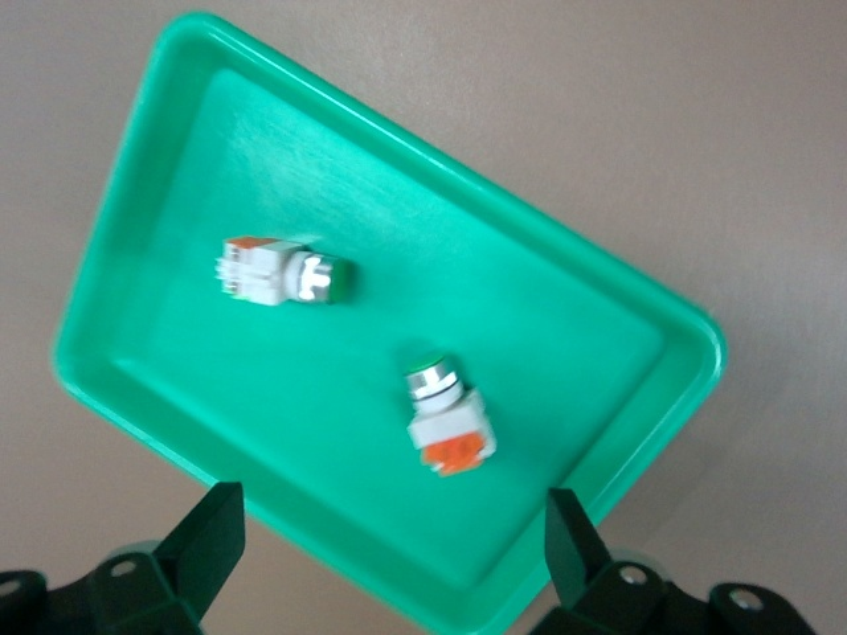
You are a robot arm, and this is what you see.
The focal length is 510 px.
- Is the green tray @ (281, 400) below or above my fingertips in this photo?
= above
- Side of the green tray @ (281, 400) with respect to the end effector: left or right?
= left
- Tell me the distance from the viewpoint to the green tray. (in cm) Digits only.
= 33.0
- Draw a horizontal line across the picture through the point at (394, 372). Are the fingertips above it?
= no
